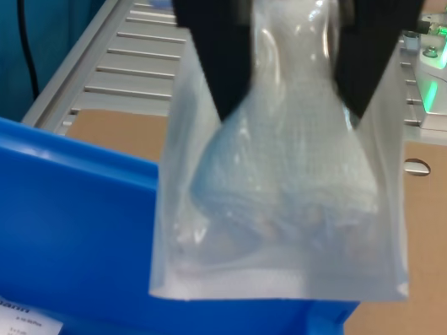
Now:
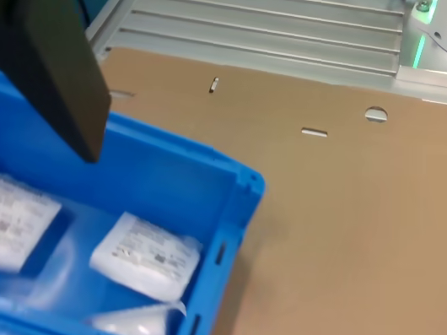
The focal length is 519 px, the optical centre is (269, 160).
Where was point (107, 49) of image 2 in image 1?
[72, 112]
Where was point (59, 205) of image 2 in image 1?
[58, 325]
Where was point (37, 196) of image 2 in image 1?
[22, 312]
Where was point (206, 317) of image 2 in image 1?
out of view
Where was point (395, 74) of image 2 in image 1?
[419, 123]
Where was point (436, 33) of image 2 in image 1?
out of view
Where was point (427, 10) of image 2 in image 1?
[435, 55]
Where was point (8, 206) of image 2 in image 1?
out of view
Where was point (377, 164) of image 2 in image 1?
[441, 225]
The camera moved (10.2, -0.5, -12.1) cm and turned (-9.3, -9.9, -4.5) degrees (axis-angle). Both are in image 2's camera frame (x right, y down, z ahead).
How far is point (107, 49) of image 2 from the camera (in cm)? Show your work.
Same point in image 1: (72, 112)
Lens distortion: small
With the camera's turn undone = (72, 112) rotated by (9.3, 9.9, 4.5) degrees = (172, 18)
Shift in x = 172 - 107 = 65 px
Pixels from centre = 172 - 269 = -97 px
Depth = (focal length * move right - pixels from centre * move ahead) / shift = (519 * 10.2 - (-97) * (-12.1)) / 65 = (5293.8 - 1173.7) / 65 = 4120.1 / 65 = 63.4 cm
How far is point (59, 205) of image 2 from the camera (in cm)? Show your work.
Same point in image 1: (58, 325)
Lens distortion: small
With the camera's turn undone = (58, 325) rotated by (9.3, 9.9, 4.5) degrees = (154, 218)
Shift in x = 154 - 59 = 95 px
Pixels from centre = 154 - 269 = -115 px
Depth = (focal length * move right - pixels from centre * move ahead) / shift = (519 * 10.2 - (-115) * (-12.1)) / 95 = (5293.8 - 1391.5) / 95 = 3902.3 / 95 = 41.1 cm
